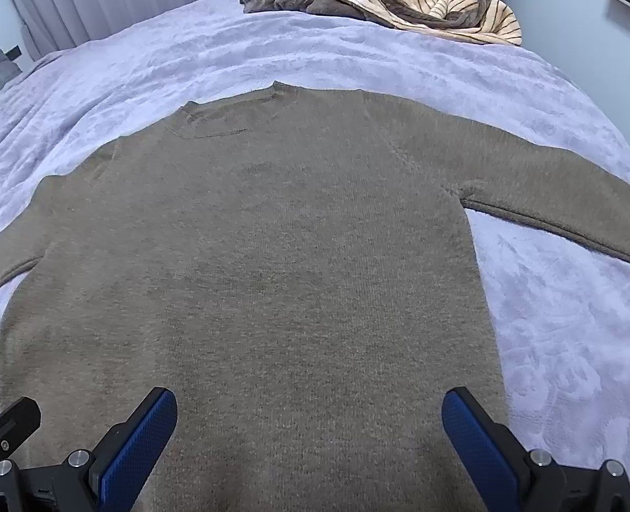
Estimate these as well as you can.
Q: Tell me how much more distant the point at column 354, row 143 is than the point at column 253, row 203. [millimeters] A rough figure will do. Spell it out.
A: thirty-nine millimetres
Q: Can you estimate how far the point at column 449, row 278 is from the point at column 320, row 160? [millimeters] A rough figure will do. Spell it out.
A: one hundred fifty-six millimetres
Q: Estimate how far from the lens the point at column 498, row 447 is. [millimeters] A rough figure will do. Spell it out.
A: sixty-four millimetres
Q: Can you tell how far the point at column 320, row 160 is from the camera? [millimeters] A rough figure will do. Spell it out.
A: two hundred eighty-one millimetres
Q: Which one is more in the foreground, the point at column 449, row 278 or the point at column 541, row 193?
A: the point at column 449, row 278
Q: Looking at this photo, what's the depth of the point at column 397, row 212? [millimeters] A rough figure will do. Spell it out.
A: two hundred thirty-five millimetres
